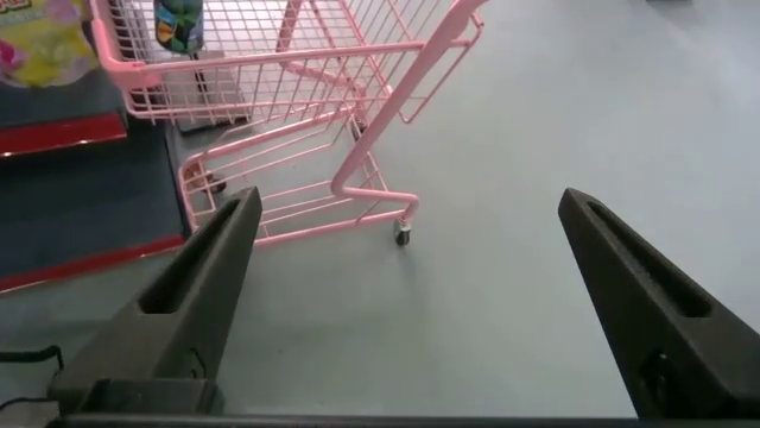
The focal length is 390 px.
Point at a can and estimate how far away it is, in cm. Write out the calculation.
Pixel: (178, 24)
Opposite edges: (156, 27), (202, 27)
Span in the image = 202 - 156 = 46 px
Real span ≈ 6.1 cm
Depth = focal length × real span / span in the image = 390 × 6.1 / 46 = 51.7 cm
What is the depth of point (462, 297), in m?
1.192
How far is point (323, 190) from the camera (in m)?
1.216
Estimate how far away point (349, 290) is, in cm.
110.8
